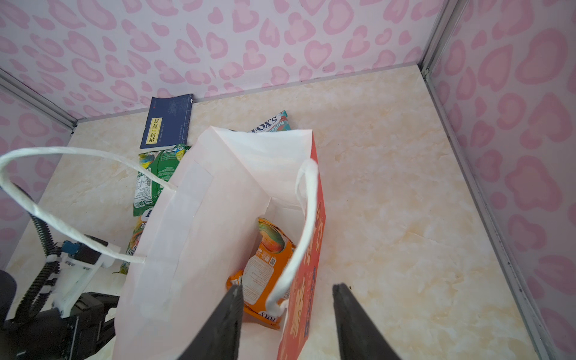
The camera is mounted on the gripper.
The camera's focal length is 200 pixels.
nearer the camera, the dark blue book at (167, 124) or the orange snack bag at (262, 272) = The orange snack bag
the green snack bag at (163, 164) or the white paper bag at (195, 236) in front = The white paper bag
